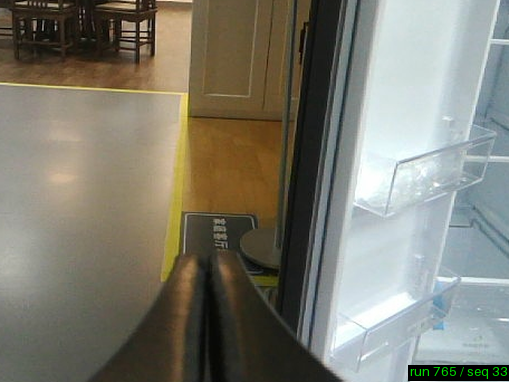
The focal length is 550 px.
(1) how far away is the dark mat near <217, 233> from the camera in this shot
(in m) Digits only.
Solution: 2.1
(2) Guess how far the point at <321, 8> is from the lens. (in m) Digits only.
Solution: 0.7
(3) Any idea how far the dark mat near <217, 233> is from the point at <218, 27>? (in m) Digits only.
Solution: 1.8
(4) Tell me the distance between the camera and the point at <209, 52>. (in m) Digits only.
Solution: 3.5
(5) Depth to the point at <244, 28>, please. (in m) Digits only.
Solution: 3.5
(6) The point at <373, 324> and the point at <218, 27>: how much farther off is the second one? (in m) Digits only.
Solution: 2.5
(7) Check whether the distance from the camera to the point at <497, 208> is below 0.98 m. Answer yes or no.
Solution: No
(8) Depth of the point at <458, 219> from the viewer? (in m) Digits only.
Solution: 1.7
